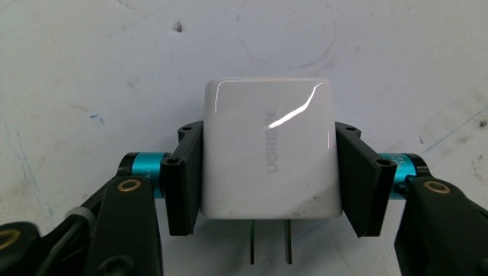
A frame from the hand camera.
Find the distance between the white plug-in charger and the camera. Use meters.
About 0.072 m

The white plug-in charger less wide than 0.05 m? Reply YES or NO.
YES

